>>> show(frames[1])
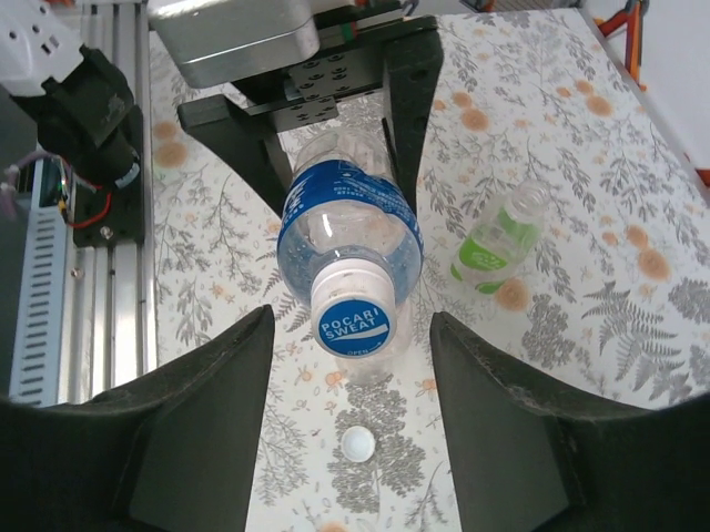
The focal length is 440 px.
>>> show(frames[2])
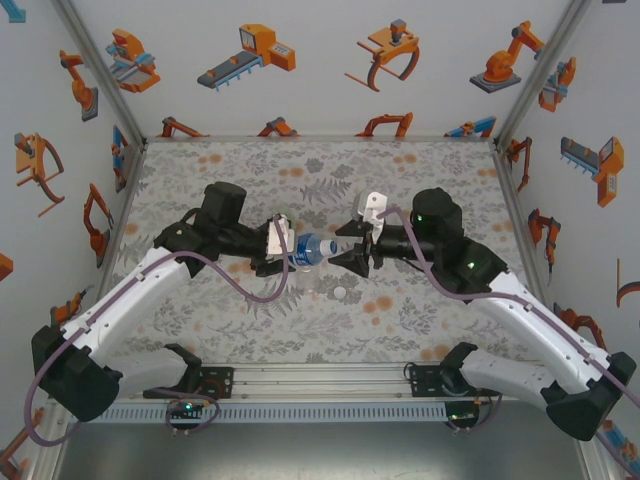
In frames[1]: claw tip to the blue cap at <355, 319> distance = 3 millimetres
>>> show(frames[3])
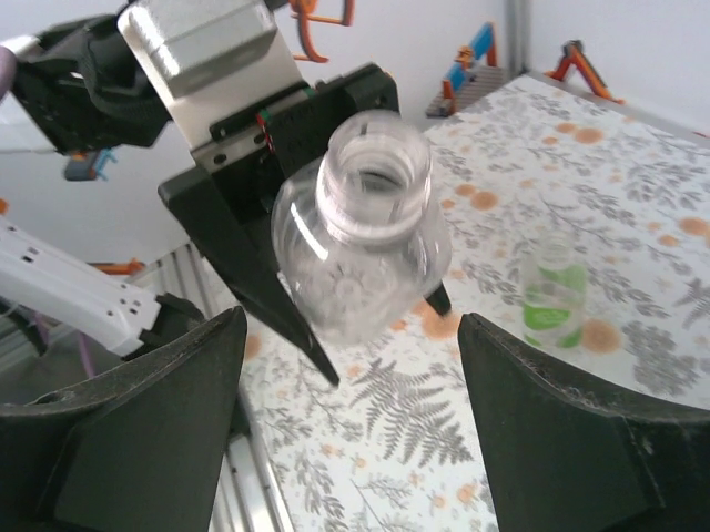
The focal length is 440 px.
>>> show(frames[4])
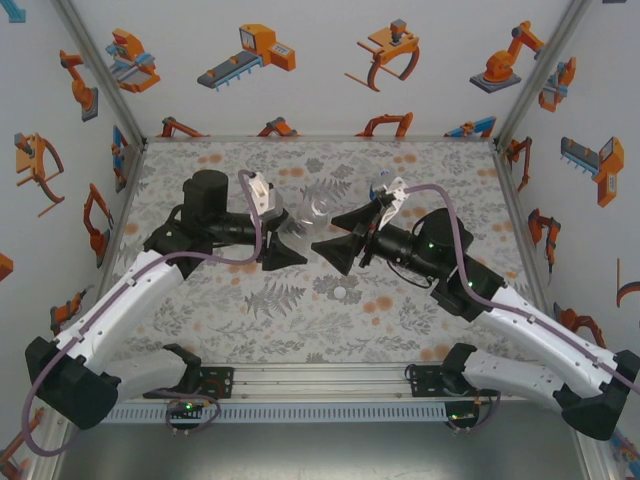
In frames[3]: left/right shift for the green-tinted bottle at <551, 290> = 178 millimetres to the right
